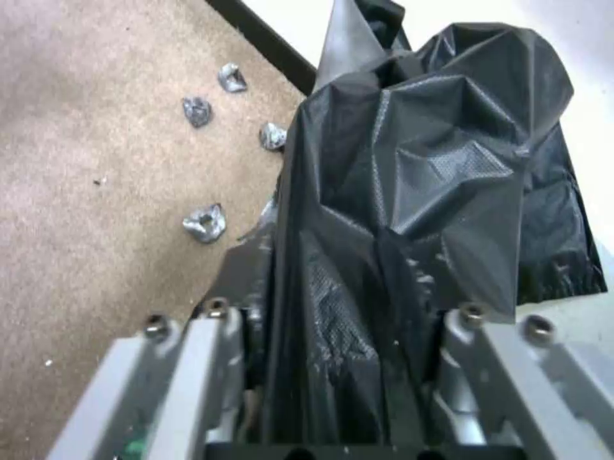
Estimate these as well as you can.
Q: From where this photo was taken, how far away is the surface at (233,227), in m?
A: 0.496 m.
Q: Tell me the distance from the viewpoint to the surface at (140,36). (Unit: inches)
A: 25.4 in.
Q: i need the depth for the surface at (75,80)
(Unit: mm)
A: 568 mm.
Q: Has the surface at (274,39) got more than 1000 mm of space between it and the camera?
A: No.
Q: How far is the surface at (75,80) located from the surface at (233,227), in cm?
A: 37.8 cm.
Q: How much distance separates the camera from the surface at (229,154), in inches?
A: 21.9 in.
